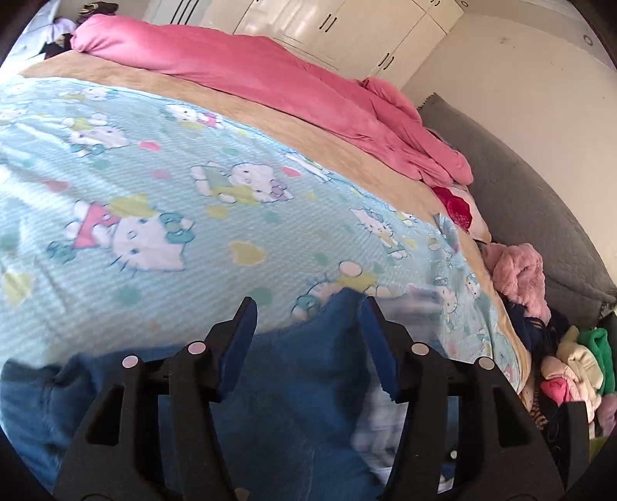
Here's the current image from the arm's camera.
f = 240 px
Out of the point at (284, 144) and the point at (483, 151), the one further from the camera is the point at (483, 151).
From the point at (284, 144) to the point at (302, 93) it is 12.2 inches.
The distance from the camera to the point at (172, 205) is 7.9 inches.
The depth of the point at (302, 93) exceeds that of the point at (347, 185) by 5.8 inches.
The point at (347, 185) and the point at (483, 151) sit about 57.0 inches from each other.
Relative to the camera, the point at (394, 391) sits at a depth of 2.5 inches.
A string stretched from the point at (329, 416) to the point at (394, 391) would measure 4.1 inches.
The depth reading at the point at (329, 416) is 5.3 inches.
